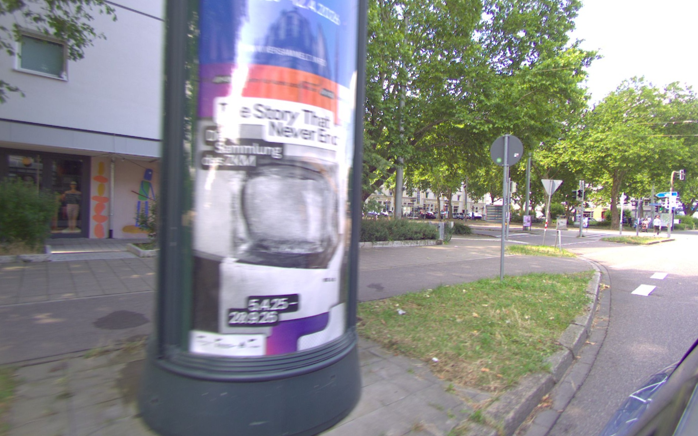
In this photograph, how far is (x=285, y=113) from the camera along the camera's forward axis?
223cm

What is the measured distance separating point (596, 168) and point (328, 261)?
171ft

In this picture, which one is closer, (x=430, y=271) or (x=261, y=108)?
(x=261, y=108)

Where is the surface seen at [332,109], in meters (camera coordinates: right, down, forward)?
(-0.11, -0.71, 2.50)

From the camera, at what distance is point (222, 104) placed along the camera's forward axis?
87.5 inches

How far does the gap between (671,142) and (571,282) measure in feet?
141

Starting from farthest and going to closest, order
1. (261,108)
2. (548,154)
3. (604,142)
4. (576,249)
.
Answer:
(548,154)
(604,142)
(576,249)
(261,108)

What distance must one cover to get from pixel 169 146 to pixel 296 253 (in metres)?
7.41

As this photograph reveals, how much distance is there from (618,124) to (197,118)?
167 ft

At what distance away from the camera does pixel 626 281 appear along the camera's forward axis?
849cm

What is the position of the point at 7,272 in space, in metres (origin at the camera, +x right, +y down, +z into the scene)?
(-5.41, 0.83, 5.78)

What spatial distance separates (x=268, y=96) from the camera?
2.23 m

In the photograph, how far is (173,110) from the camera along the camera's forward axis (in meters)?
2.25

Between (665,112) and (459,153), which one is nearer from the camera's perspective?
(459,153)

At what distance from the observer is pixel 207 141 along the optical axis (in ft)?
7.44

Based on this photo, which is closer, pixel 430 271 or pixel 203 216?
pixel 203 216

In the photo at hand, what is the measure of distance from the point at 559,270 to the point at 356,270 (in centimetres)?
547

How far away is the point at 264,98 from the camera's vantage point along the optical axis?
2.22 meters

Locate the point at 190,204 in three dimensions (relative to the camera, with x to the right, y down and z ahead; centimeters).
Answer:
(-99, -8, 227)

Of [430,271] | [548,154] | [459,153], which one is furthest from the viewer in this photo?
[548,154]

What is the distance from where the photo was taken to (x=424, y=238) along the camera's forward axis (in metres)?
14.5

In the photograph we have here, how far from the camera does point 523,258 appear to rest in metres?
11.4

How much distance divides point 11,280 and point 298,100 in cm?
575
